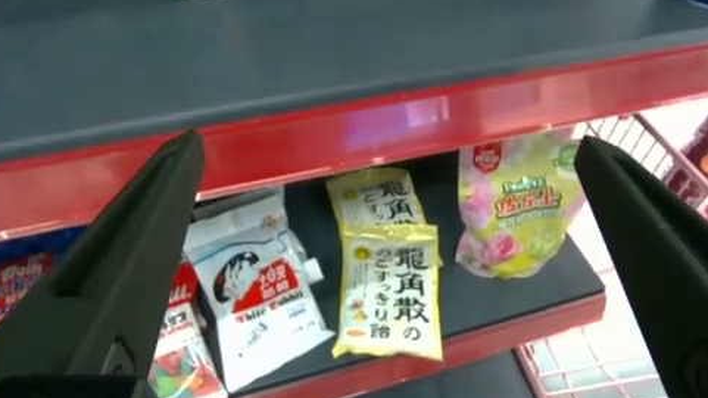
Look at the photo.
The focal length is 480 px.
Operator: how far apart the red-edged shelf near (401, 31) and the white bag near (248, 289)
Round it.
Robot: Just about 41 centimeters.
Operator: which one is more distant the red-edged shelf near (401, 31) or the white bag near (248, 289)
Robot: The white bag, I'd say.
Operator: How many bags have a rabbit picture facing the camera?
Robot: One
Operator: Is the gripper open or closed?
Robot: Open
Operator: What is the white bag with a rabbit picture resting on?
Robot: A dark shelf
